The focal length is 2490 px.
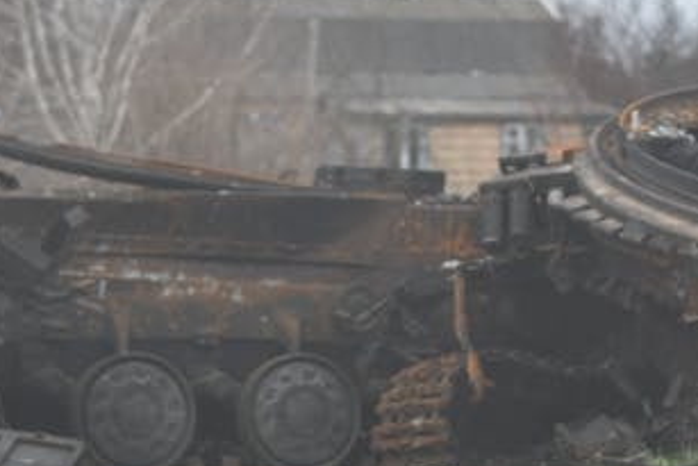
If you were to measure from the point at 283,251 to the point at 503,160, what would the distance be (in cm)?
168

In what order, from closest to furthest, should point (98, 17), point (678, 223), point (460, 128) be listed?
point (678, 223)
point (98, 17)
point (460, 128)

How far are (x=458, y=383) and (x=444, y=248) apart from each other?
1.04 metres

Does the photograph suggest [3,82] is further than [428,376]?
Yes

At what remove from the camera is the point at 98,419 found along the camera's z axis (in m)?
16.2

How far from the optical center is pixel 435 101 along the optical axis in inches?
2589

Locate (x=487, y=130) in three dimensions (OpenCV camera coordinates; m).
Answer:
(3.57, -2.63, 64.32)

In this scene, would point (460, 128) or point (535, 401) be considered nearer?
point (535, 401)

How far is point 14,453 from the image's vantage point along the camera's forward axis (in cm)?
1454

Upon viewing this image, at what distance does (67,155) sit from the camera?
57.5 ft

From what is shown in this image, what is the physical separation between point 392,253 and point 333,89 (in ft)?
124

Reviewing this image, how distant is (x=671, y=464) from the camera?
1436cm

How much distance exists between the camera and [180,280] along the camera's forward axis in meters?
16.6

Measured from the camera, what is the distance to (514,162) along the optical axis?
17361 mm

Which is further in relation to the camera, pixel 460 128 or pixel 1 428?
pixel 460 128

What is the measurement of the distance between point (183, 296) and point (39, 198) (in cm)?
115

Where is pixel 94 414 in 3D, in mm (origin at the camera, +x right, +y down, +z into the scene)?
(-1656, 1182, 16193)

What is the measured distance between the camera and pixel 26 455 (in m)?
14.5

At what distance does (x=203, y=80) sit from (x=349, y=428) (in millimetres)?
25578

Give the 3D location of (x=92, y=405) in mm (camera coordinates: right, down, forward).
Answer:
(-1670, 1123, 16194)

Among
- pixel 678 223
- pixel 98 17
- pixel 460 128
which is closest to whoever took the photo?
pixel 678 223

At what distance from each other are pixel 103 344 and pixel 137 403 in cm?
50

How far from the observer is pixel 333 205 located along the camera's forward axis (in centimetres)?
1697
